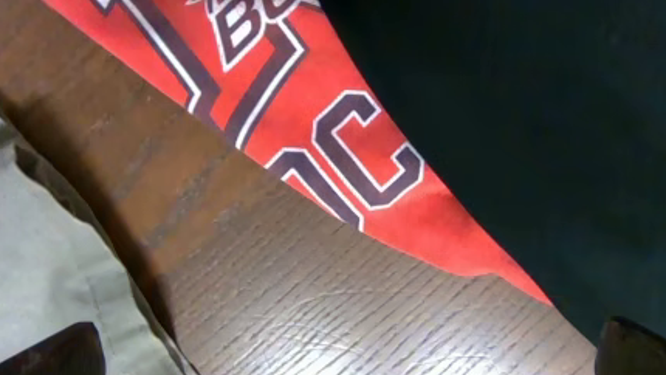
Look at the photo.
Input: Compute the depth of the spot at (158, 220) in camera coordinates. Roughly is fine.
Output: 218 mm
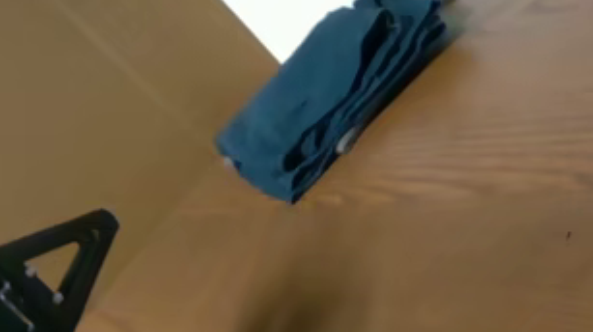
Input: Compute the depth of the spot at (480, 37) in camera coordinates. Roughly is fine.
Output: 637 mm
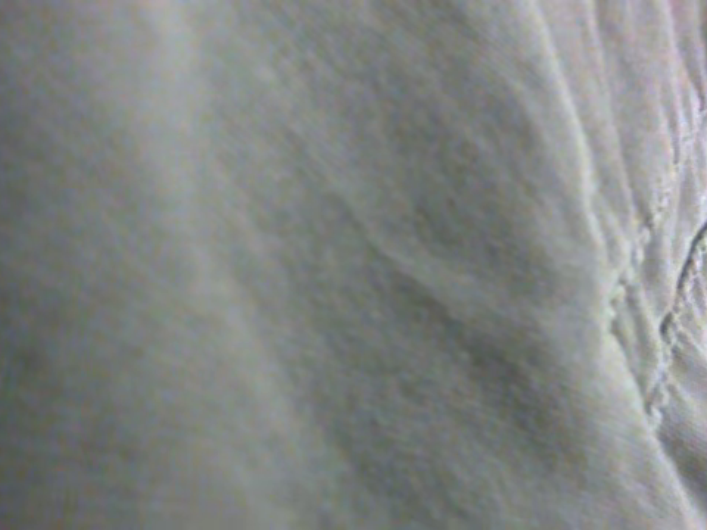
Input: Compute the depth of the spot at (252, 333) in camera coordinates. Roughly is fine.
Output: 62 mm
